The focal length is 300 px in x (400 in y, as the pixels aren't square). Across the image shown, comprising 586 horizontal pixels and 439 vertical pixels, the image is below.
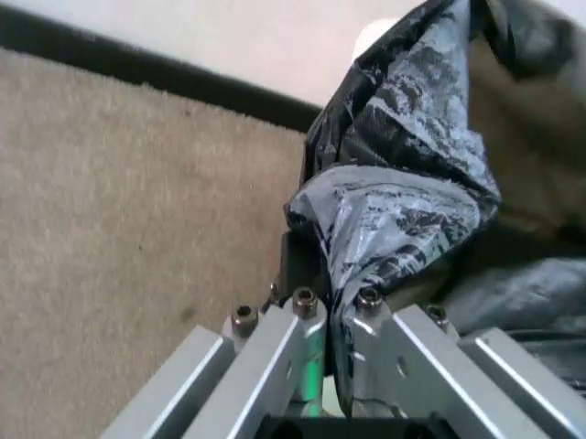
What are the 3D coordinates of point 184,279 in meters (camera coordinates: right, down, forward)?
(-0.137, 0.055, 0.377)

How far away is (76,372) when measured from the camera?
29.1 centimetres

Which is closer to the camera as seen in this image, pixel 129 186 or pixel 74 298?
pixel 74 298

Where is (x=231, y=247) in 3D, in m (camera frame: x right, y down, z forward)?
(-0.087, 0.028, 0.425)

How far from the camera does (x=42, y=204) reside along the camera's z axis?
1.162ft

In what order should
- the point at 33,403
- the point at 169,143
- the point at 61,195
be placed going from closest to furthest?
the point at 33,403 < the point at 61,195 < the point at 169,143

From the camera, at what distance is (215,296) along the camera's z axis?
382 millimetres

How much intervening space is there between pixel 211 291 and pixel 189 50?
0.989 feet

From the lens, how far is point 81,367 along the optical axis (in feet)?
0.97

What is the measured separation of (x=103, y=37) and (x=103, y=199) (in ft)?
0.69

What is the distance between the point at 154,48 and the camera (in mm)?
474

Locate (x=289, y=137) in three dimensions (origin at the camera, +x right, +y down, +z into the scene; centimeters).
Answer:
(-0.4, -12.2, 57.8)

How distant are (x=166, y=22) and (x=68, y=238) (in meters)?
0.27

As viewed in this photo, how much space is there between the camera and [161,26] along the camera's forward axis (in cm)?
45.3

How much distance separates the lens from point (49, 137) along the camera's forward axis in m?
0.40

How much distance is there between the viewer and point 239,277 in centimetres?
40.8

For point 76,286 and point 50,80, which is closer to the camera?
point 76,286

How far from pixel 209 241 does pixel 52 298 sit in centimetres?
17.8

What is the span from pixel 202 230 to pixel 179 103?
0.660 feet

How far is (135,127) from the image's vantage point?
0.46 metres

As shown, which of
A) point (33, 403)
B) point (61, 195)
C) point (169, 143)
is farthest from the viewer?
point (169, 143)

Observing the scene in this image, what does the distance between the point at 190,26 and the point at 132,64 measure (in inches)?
4.38
